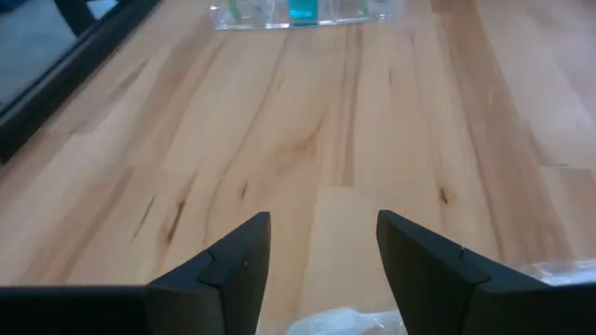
Please identify which of pixel (449, 145) and pixel (295, 260) is nearest the camera.
pixel (295, 260)
Tell me if pixel (431, 25) is beyond 130 mm from the camera. True or false?
true
Okay, pixel (560, 188) versus pixel (189, 130): which one's closer to the camera?
pixel (560, 188)
What's the z-distance of pixel (170, 71) from the camera, in millimeters? No need to be exact.
~275 mm
I'd like the distance from the camera to pixel (47, 68). (in millimeters) No need to be exact.
~260 mm
